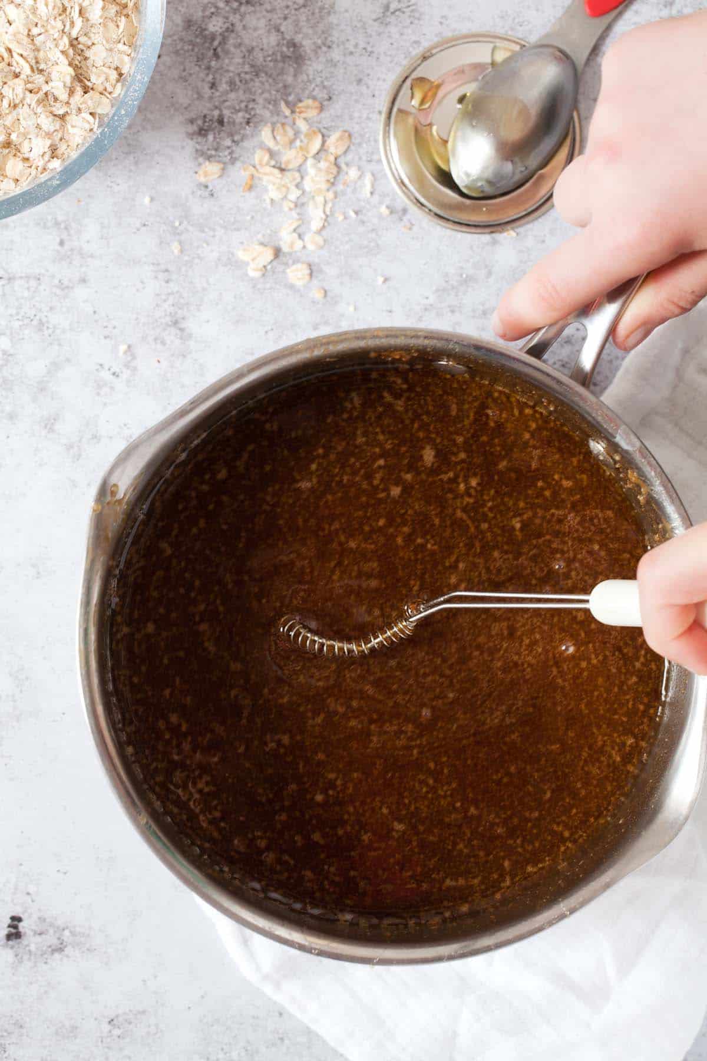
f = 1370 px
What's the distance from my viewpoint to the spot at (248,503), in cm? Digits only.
47.5
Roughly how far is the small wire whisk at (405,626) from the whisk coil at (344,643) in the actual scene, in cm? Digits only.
2.2
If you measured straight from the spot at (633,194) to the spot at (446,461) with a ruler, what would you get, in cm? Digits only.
10.9
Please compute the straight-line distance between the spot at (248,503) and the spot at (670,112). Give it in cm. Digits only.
19.5
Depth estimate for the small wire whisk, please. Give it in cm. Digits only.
47.1
